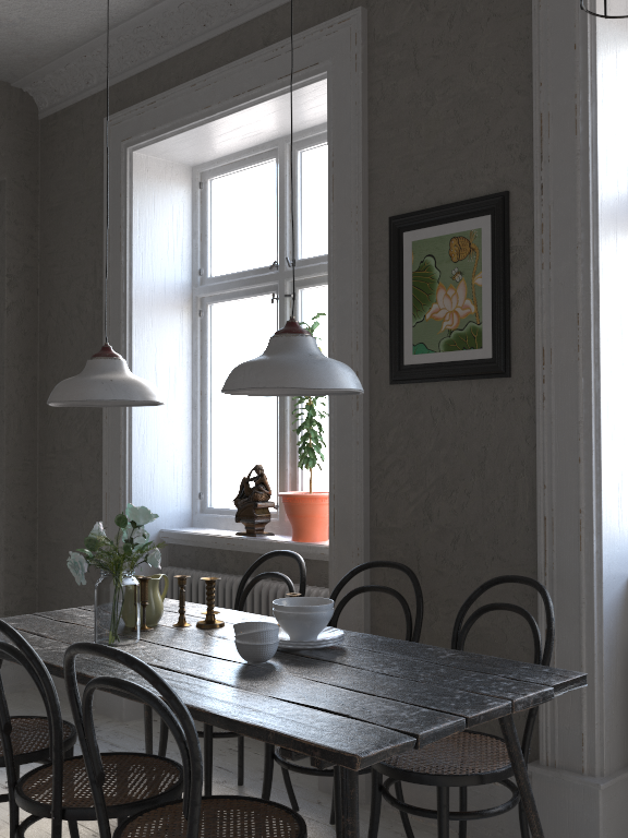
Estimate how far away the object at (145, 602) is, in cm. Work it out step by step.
Endpoints: (143, 575), (146, 630)
Physical size ≈ 17.6 cm
Apparent size = √((146 − 143)² + (630 − 575)²) = 55 px
Focal length ≈ 970 px
Depth = focal length × physical size ÷ apparent size = 970 × 17.6 ÷ 55 = 310.4 cm
